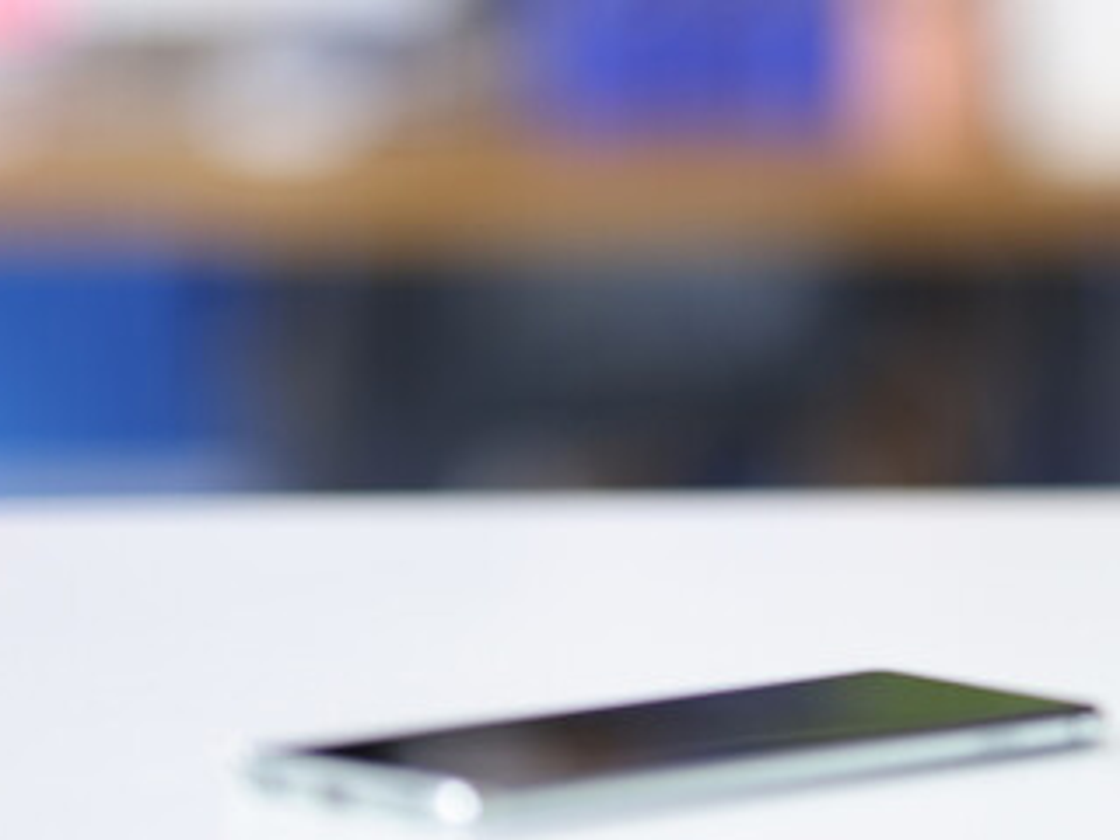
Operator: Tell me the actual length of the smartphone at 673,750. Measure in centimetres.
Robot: It's 14.5 centimetres long.
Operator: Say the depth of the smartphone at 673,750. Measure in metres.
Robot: Approximately 0.814 metres.
